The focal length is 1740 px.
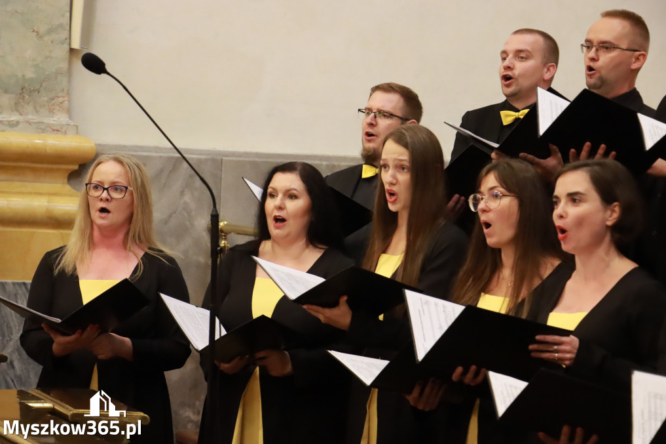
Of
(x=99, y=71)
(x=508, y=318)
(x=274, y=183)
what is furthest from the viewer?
(x=274, y=183)

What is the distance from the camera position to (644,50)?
21.8 ft

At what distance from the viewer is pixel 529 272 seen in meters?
5.29

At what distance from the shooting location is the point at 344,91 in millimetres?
9985

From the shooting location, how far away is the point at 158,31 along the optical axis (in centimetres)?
934

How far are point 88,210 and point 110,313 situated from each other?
49.4 inches

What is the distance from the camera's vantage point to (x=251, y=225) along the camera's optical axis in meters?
9.36

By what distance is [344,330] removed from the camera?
621 centimetres

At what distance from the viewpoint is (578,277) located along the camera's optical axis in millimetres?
4996

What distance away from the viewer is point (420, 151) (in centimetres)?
615

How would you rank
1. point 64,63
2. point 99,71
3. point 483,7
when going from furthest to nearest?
point 483,7, point 64,63, point 99,71

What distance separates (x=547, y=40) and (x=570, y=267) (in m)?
2.32

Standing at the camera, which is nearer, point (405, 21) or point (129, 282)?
point (129, 282)

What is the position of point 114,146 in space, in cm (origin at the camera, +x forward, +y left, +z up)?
(900, 113, 39)

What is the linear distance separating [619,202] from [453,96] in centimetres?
549

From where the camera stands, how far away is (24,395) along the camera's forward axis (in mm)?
5027

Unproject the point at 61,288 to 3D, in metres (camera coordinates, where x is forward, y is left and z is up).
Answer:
(6.57, 1.03, -0.25)

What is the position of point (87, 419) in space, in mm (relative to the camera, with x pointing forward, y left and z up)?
(4508, 636, -511)

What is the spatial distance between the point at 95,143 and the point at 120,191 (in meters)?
2.18

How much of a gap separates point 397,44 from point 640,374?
687 cm

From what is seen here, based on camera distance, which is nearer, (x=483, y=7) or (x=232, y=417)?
(x=232, y=417)

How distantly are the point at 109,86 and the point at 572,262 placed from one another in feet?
14.3

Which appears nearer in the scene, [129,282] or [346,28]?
[129,282]
